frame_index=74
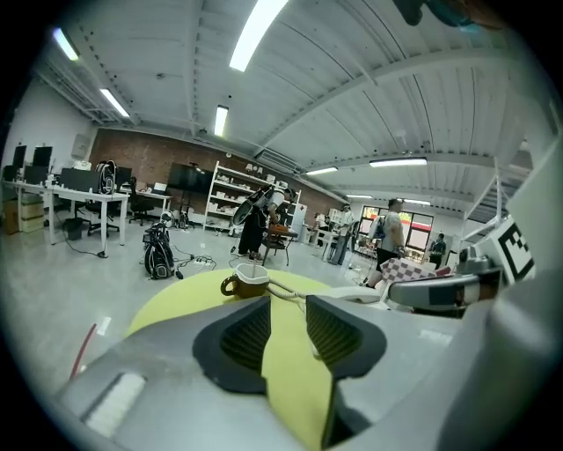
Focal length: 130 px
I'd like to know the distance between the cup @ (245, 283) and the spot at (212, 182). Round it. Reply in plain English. Roughly 3.6 m in a straight line.
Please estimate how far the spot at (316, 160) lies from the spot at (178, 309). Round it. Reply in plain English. About 4.1 m, straight-line.
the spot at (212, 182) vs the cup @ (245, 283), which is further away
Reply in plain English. The spot at (212, 182) is deeper.
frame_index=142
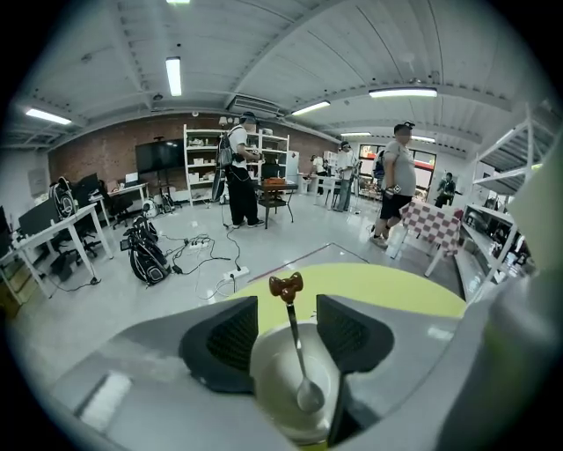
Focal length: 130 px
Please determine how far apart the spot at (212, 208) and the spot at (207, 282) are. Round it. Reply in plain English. ~2.1 m
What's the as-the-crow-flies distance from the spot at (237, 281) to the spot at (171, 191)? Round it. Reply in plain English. I'd say 3.2 m.
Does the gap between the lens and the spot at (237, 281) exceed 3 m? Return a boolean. False
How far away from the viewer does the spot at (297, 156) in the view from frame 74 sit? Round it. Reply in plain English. It's about 3.6 m away.
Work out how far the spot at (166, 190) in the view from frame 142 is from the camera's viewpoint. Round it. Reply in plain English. Close to 2.6 m.
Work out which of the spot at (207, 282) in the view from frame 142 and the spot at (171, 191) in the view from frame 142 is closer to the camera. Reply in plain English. It looks like the spot at (207, 282) in the view from frame 142 is nearer.
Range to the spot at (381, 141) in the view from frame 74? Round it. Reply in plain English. About 1.8 m from the camera.
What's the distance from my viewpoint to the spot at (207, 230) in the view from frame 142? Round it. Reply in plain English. 1.8 m.
